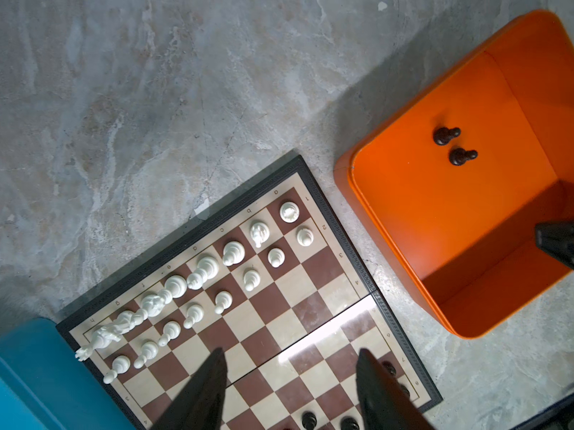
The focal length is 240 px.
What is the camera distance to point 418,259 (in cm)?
24.7

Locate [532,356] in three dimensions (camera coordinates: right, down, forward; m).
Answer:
(0.280, 0.150, 0.266)

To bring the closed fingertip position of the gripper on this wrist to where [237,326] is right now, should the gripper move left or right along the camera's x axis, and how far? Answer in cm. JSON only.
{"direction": "left", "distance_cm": 5.0}

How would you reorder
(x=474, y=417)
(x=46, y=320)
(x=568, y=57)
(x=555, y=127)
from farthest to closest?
(x=474, y=417)
(x=46, y=320)
(x=555, y=127)
(x=568, y=57)

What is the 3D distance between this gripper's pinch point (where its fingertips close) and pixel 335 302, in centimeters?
15.7

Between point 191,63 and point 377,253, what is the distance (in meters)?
0.250

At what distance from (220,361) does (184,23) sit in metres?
0.263

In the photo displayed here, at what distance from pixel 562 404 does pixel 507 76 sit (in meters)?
0.352

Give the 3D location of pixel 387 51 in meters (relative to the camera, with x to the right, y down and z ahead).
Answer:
(0.094, -0.143, 0.229)

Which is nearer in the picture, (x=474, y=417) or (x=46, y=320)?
(x=46, y=320)

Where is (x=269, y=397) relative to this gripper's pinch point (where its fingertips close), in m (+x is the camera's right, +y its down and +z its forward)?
(-0.019, 0.127, 0.157)

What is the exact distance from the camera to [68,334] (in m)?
0.241

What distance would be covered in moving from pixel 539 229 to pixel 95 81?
1.150 ft

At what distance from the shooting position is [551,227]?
4.75 inches

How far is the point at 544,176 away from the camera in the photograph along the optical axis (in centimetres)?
24.0

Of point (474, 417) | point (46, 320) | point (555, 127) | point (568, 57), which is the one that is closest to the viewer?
point (568, 57)

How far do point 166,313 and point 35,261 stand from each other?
14.4 cm

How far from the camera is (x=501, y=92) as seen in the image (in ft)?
0.757

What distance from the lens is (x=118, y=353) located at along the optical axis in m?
0.243

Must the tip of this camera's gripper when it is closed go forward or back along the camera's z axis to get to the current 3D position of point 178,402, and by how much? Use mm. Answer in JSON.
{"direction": "back", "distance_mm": 27}

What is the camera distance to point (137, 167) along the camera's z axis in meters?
0.239

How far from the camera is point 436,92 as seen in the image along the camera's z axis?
23.0cm

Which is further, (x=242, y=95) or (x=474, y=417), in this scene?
(x=474, y=417)

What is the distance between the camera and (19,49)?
0.227m

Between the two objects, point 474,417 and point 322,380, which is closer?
point 322,380

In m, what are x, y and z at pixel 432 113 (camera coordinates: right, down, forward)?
(0.140, -0.091, 0.232)

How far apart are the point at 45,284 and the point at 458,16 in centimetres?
47.3
